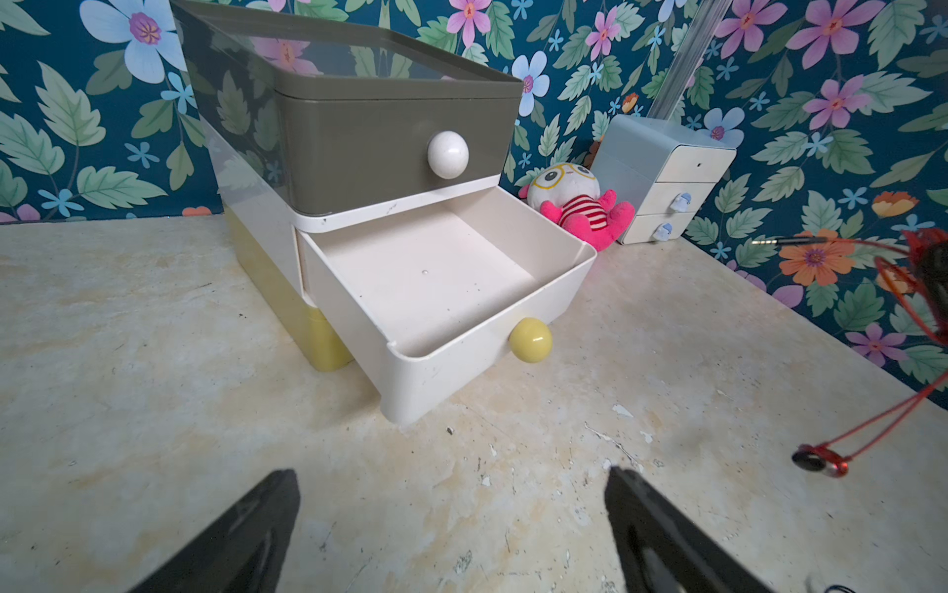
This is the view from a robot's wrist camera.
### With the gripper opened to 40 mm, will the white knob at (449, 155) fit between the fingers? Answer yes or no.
yes

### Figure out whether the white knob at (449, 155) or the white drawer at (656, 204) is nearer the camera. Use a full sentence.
Of the white drawer at (656, 204) and the white knob at (449, 155), the one in front from the camera's view is the white knob.

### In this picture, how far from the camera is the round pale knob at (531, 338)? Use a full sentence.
From the viewpoint of this photo, the round pale knob at (531, 338) is 222 mm away.

